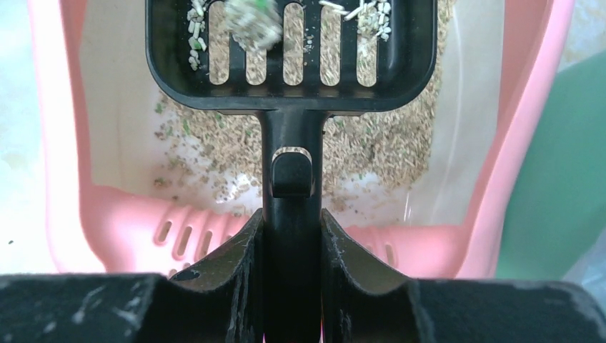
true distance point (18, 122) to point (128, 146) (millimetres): 97
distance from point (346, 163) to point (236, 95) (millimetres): 167
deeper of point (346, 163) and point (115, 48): point (346, 163)
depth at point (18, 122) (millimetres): 249
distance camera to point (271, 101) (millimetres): 110
